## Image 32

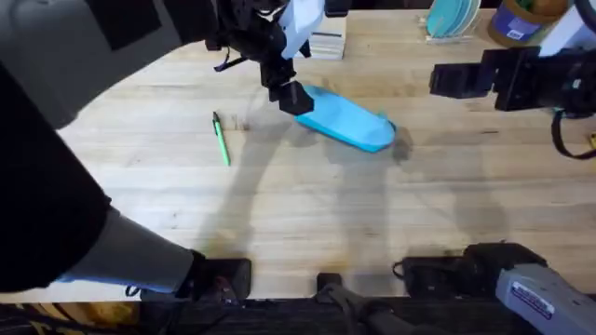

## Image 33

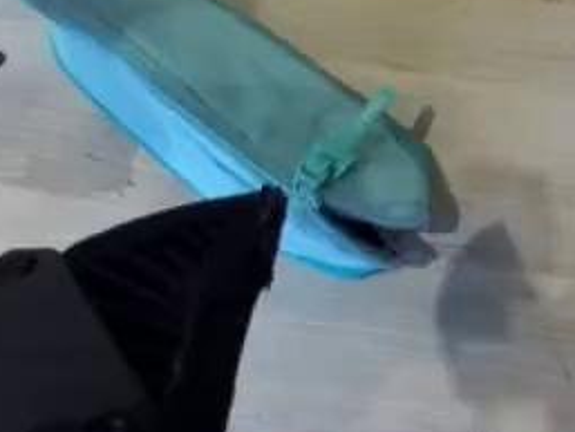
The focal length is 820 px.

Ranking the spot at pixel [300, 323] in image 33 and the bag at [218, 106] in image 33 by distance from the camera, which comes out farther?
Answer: The spot at pixel [300, 323] in image 33.
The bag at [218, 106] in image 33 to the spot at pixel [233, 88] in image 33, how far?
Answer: Somewhere around 0.017 m.
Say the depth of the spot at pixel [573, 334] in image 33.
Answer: Its depth is about 0.379 m.
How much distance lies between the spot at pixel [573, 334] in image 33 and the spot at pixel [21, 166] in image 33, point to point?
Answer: ~0.310 m
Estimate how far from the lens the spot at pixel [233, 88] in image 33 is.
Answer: That's 0.359 m.
